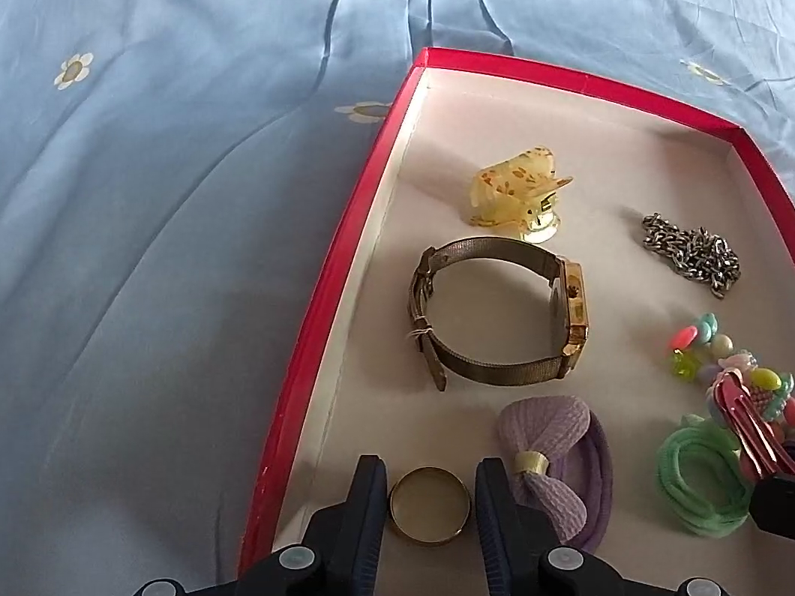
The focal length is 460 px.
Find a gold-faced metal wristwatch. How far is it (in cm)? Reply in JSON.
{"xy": [565, 275], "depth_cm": 14.4}
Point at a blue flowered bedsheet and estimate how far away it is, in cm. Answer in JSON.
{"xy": [123, 89], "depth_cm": 26.1}
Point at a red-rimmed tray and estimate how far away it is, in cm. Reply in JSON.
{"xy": [636, 150], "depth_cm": 22.9}
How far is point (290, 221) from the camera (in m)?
0.17
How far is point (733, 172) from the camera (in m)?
0.23
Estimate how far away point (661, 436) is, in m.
0.14
